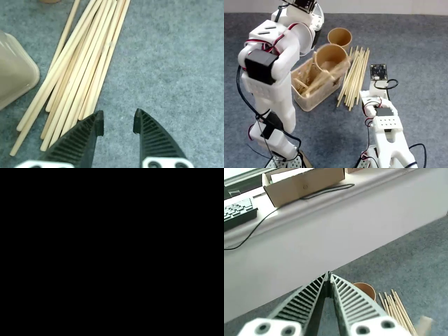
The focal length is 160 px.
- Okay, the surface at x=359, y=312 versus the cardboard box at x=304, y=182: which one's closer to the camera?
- The surface at x=359, y=312.
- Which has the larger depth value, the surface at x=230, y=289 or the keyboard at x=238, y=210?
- The surface at x=230, y=289.
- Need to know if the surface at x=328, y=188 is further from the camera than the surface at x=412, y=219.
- No.
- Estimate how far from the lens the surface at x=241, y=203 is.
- Approximately 15 inches.
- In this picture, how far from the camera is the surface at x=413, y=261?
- Approximately 20 inches.
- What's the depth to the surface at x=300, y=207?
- Approximately 15 inches.
